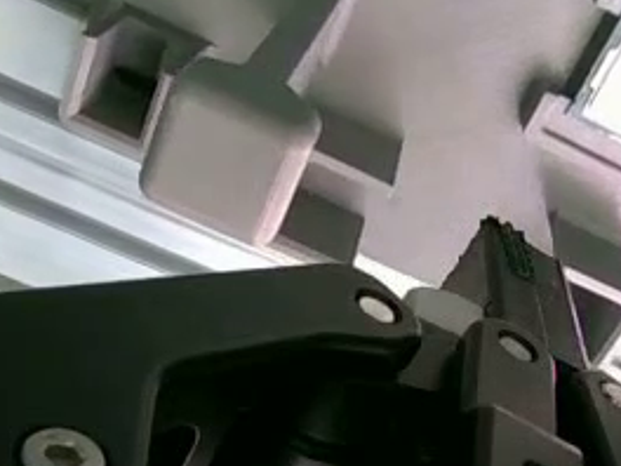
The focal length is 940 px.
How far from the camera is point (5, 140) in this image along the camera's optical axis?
36.0 centimetres

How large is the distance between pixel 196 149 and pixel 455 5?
14.8cm

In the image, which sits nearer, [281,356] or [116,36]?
[281,356]

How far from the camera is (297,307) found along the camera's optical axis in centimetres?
11.1

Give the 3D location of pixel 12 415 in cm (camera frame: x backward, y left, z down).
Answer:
(-7.9, 2.4, 1.5)

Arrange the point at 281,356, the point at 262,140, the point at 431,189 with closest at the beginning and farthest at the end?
1. the point at 281,356
2. the point at 262,140
3. the point at 431,189

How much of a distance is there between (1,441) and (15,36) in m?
0.289

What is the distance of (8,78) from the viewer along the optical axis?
350mm

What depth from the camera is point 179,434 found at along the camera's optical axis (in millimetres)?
101

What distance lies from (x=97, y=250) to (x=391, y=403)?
27.8 cm

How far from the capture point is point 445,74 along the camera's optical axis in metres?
0.316

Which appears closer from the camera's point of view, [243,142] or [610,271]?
[243,142]

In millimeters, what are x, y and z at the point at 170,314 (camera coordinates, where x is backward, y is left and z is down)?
(-101, 15, 9)

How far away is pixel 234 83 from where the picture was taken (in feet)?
0.617

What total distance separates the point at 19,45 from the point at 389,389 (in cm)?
26.8

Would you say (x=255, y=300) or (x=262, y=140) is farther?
(x=262, y=140)

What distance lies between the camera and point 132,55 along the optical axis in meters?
0.323

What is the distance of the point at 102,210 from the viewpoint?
36.7 cm

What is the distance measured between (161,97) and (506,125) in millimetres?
114

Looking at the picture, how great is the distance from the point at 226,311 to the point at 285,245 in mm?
206

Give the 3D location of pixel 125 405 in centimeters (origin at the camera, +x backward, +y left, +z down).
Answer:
(-8.5, 1.6, 1.6)

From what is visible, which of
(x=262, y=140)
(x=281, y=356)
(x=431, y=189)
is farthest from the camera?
(x=431, y=189)

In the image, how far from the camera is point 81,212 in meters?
0.369
